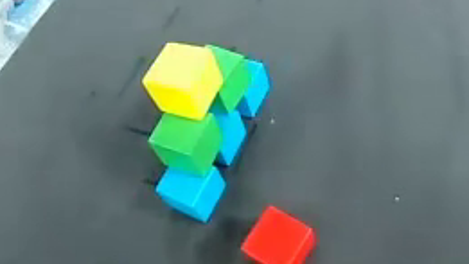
To slide the red cube at (277, 241) away from the green cube at (185, 142), which way do I push it, right or left, from the camera's view?
Answer:
Right
Which way would you flick the green cube at (185, 142), left or right from the camera's view, to shrink its gap to the red cube at (277, 241)?
Answer:
Right
